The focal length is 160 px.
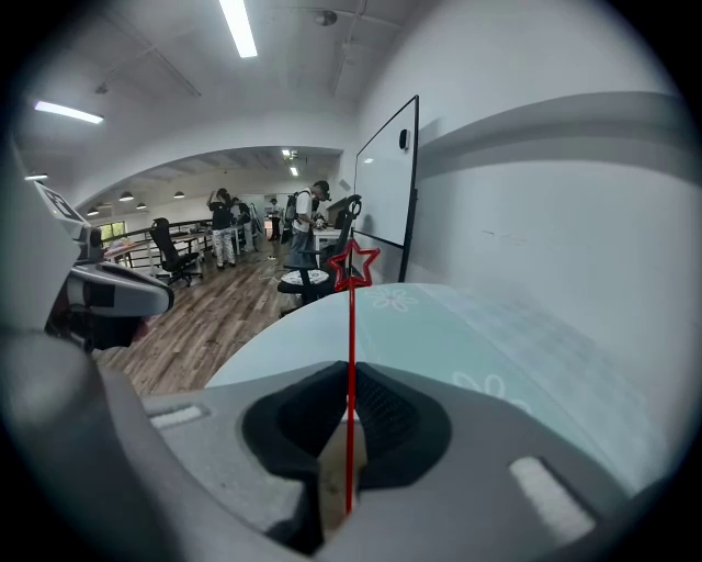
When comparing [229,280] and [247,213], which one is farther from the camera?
[247,213]

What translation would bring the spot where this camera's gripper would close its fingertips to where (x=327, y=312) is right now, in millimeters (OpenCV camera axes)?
(-58, 25, 304)

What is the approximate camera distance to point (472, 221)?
29.93 inches

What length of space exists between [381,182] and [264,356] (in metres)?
1.316

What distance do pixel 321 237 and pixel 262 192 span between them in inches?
138.45

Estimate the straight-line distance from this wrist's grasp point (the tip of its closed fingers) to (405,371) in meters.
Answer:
0.192

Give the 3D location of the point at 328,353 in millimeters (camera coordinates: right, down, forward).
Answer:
(-44, 128, 278)

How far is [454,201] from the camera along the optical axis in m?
0.859

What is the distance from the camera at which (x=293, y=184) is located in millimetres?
4361

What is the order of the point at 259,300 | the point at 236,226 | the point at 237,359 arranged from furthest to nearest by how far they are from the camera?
the point at 236,226, the point at 259,300, the point at 237,359

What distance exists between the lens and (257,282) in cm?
241.9

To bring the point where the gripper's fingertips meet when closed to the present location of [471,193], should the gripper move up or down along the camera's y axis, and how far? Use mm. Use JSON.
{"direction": "up", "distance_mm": 532}

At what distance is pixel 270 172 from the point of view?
3.992 meters

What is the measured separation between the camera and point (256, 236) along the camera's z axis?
4.608m

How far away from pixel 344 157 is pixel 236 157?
360.7cm

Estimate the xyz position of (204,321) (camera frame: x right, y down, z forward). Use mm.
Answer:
(-1576, 421, 1389)

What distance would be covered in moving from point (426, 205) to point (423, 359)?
1.182 metres

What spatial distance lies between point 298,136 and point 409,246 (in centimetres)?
276.4

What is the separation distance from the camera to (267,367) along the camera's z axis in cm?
23.5

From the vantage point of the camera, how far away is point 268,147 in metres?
2.131

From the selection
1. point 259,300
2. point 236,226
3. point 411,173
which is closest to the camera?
point 411,173

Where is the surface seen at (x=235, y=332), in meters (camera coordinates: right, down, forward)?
(-1.114, 0.478, 1.340)

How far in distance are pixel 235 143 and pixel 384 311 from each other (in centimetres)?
337.8

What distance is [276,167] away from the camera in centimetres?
396.9

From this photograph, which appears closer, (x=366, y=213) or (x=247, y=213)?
(x=366, y=213)

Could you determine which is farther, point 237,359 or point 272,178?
point 272,178

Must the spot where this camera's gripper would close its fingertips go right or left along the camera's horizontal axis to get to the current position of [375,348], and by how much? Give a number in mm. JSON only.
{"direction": "right", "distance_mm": 49}
